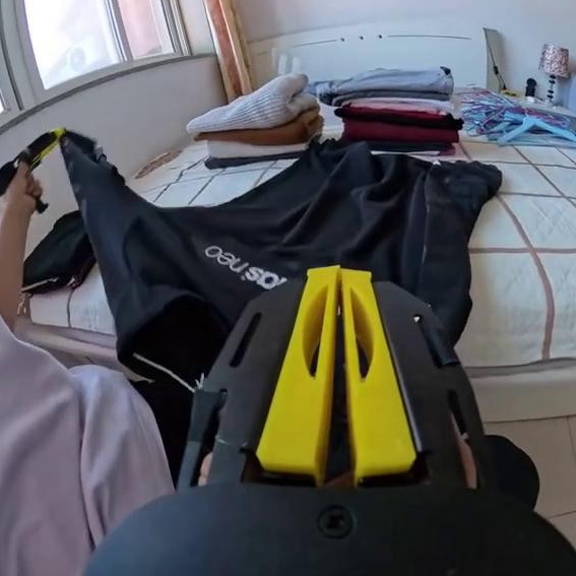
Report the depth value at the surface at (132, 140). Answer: The depth is 49.4 inches.
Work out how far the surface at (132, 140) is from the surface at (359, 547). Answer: It's about 65.6 inches.
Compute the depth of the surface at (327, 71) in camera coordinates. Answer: Close to 74.2 inches.
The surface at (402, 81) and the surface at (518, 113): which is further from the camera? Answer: It's the surface at (518, 113).
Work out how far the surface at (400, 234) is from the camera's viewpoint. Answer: It's about 16.0 inches away.
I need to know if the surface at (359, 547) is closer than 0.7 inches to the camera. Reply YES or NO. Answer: NO
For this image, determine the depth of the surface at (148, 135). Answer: I'd say 53.1 inches.
